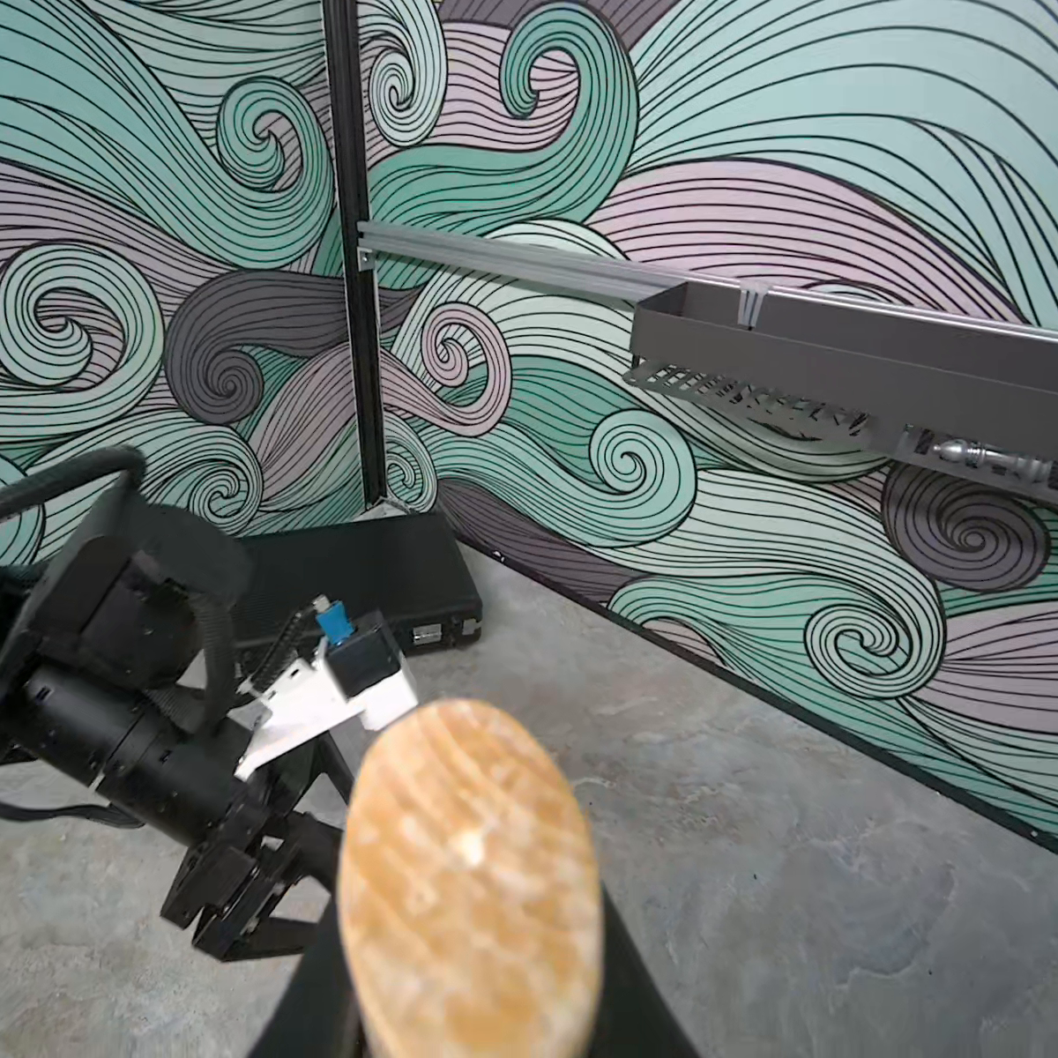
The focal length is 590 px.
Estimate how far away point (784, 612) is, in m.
0.660
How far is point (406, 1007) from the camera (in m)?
0.063
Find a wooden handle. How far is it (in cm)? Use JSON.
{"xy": [453, 894], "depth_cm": 7.0}
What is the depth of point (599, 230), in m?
0.632
